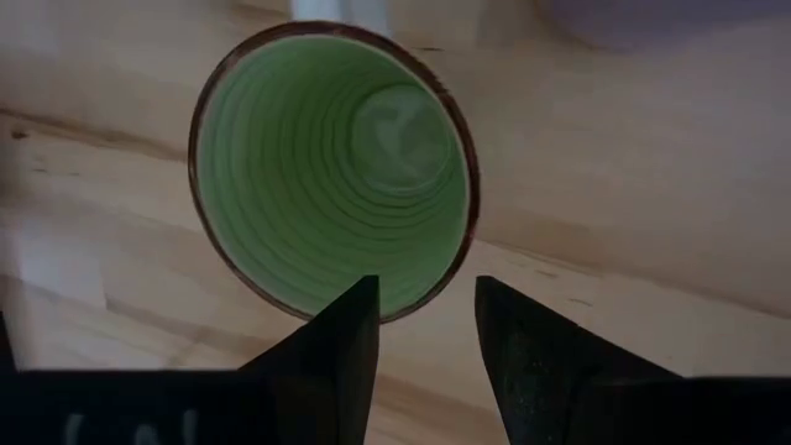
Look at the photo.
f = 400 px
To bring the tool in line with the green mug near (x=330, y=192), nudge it left.
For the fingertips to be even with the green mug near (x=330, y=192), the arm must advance 8 centimetres.
